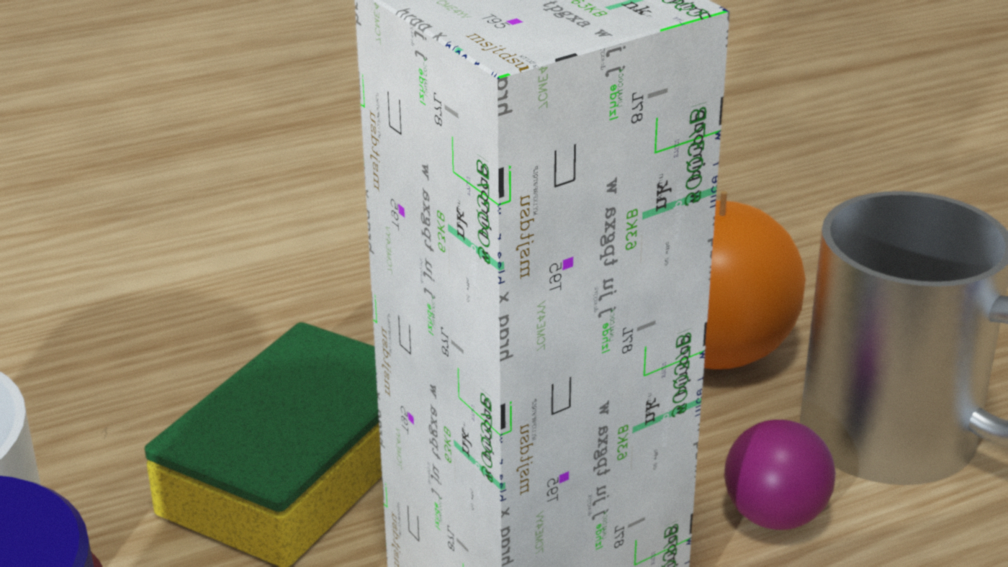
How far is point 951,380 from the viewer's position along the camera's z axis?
0.590m

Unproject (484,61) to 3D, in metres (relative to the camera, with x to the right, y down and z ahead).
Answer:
(-0.005, -0.056, 0.408)

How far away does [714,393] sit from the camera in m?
0.664

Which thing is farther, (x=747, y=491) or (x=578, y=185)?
(x=747, y=491)

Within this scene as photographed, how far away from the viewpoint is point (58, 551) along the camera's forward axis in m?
0.399

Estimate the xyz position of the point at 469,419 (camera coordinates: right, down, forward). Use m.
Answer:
(-0.010, 0.040, 0.474)

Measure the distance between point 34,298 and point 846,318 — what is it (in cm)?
36.2

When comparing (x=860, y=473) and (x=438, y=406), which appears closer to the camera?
(x=438, y=406)

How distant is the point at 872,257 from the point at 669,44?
23.6 cm

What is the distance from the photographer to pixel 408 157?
0.456 metres

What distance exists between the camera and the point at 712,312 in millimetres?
640

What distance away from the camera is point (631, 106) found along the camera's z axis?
431 mm

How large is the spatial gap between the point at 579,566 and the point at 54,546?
6.85 inches

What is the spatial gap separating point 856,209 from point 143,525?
0.959ft

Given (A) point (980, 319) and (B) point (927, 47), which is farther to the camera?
(B) point (927, 47)

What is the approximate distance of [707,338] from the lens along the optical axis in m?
0.645

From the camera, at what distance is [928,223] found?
0.626 metres

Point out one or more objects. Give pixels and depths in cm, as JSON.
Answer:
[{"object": "ball", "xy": [780, 474], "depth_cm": 56.9}]
